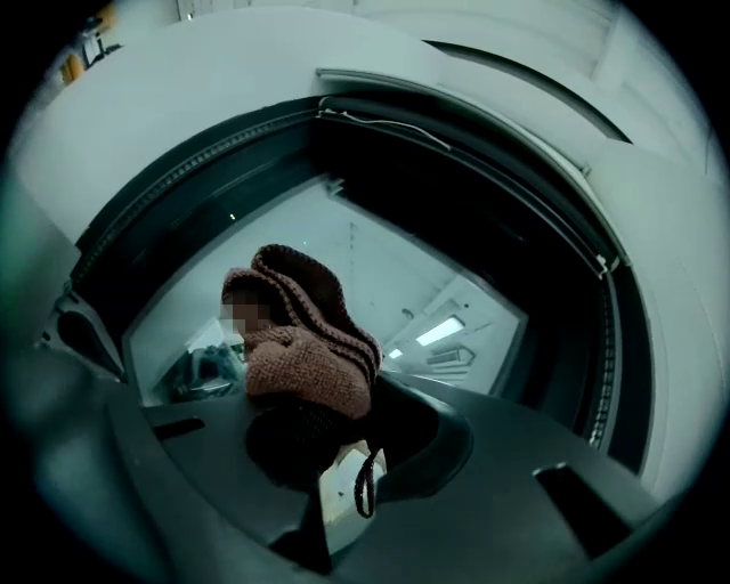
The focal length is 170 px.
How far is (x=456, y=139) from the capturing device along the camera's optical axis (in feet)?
0.689

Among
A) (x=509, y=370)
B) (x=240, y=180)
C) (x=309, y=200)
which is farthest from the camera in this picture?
(x=309, y=200)

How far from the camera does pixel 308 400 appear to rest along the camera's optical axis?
0.060 metres

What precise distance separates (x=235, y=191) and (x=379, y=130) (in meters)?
0.337

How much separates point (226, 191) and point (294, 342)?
433 millimetres

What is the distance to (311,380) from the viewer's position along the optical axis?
6.1 cm

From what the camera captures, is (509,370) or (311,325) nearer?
(311,325)

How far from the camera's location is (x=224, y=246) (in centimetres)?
37.3

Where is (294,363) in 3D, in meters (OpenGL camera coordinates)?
(-0.027, -0.028, -0.060)

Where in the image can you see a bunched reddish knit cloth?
(305, 343)

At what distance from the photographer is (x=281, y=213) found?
46.3 centimetres

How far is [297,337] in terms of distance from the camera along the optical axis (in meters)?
0.067

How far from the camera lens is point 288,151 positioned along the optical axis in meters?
0.334

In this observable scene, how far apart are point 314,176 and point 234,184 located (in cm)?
23.5

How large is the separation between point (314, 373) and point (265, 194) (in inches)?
18.95

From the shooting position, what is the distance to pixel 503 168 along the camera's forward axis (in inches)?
7.22

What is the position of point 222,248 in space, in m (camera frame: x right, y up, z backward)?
(-0.376, 0.106, -0.372)

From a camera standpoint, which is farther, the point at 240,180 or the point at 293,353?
the point at 240,180
